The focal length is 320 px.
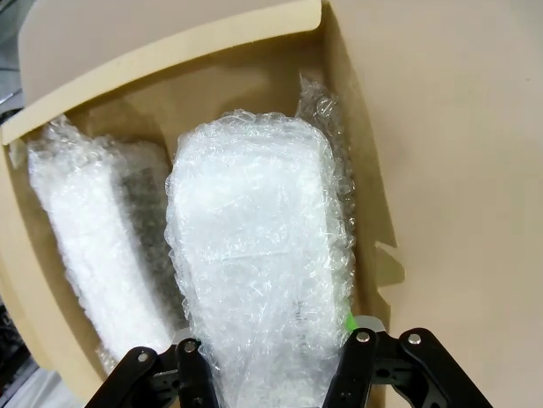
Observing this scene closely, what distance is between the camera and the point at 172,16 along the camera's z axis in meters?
0.19

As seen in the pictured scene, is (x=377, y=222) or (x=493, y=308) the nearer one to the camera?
(x=377, y=222)

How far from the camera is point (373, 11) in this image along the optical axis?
174 millimetres

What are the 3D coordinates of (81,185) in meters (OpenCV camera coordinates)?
(-0.097, -0.010, 0.143)

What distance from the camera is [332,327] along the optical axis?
0.326 ft

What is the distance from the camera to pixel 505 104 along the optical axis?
0.18m

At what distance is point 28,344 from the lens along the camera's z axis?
10.17 inches

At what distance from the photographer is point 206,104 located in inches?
7.93

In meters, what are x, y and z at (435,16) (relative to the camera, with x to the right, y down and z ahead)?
(0.109, -0.126, 0.168)

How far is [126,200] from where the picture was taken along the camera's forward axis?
15.7cm

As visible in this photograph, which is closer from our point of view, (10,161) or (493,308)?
(10,161)

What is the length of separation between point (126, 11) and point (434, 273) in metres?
0.30

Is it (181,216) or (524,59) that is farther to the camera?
(524,59)

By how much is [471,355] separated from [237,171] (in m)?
0.29

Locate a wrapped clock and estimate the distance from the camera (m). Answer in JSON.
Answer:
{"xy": [255, 260], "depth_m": 0.095}

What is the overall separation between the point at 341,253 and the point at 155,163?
0.14 meters

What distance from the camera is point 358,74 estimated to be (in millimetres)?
187

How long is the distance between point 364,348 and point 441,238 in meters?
0.15
